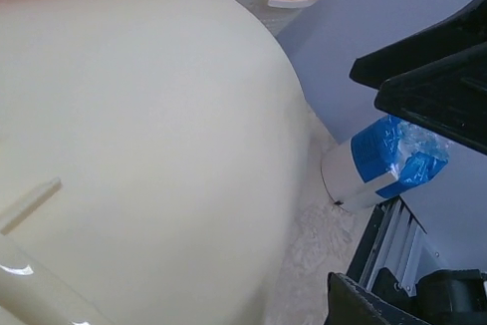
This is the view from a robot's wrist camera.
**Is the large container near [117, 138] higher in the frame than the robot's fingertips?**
Yes.

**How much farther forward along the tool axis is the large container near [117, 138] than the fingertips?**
Close to 15 mm.

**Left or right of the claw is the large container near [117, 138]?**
Going by the photo, left.

